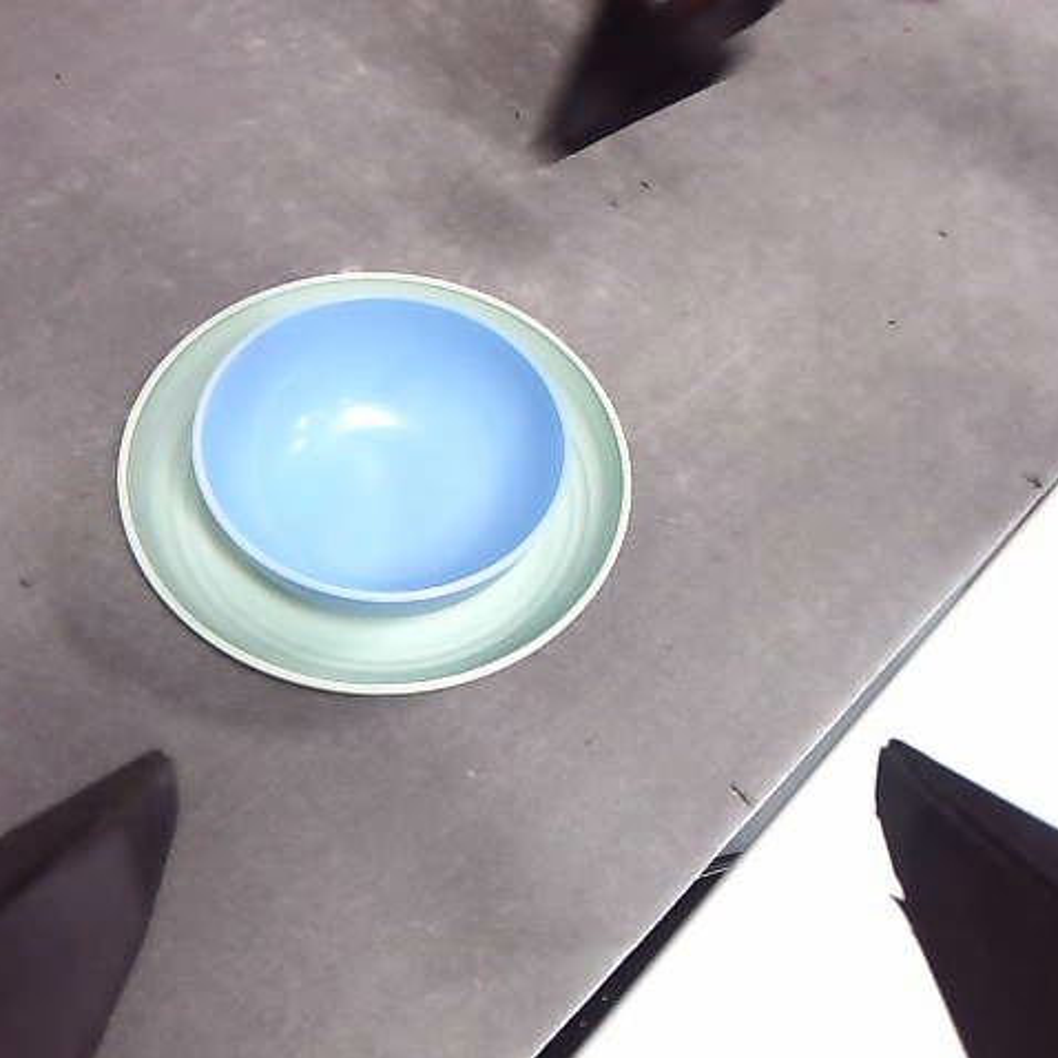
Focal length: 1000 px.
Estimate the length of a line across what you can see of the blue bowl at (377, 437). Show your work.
Physical span ≈ 14.0 cm
Edges: (193, 434), (563, 469)
Span in pixels = √((563 − 193)² + (469 − 434)²) = 372 px
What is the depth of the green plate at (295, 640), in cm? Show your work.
Physical span ≈ 20.1 cm
Edges: (118, 484), (629, 484)
Span in pixels = 629 − 118 = 511 px
Distance = focal length × physical span ÷ span in pixels = 1000 × 20.1 ÷ 511 = 39.3 cm
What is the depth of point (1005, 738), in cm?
40.3
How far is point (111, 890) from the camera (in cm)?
10.6
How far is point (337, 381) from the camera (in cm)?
42.1
